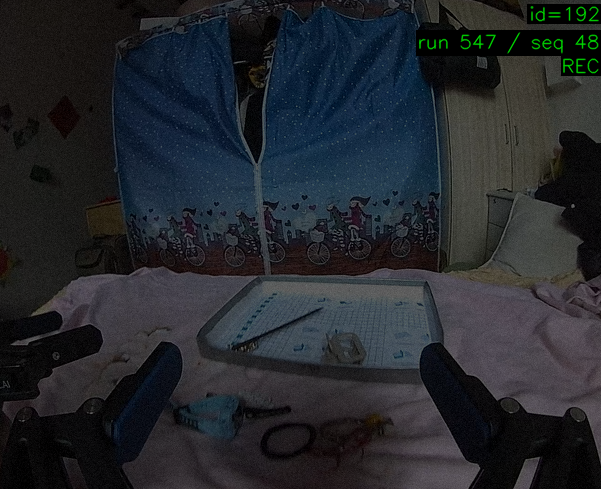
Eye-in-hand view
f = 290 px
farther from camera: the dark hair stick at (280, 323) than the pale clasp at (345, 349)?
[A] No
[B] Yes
[B] Yes
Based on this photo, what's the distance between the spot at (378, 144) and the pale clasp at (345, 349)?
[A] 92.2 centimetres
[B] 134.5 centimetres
[A] 92.2 centimetres
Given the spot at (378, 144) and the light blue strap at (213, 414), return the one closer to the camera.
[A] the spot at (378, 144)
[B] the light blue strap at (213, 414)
[B] the light blue strap at (213, 414)
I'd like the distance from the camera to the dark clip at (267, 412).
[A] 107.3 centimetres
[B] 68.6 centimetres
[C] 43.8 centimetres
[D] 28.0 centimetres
[D] 28.0 centimetres
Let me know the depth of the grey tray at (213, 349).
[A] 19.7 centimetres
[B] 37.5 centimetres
[B] 37.5 centimetres
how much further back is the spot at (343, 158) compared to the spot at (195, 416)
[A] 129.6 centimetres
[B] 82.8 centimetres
[B] 82.8 centimetres
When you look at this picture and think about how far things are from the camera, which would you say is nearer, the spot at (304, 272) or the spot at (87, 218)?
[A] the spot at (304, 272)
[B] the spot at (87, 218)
[A] the spot at (304, 272)
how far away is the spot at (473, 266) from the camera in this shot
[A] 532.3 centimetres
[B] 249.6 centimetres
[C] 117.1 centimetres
[C] 117.1 centimetres
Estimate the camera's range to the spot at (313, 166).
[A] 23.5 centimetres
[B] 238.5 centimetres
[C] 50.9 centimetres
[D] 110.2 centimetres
[D] 110.2 centimetres
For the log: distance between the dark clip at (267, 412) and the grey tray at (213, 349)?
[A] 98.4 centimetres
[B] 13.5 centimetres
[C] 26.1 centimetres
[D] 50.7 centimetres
[B] 13.5 centimetres
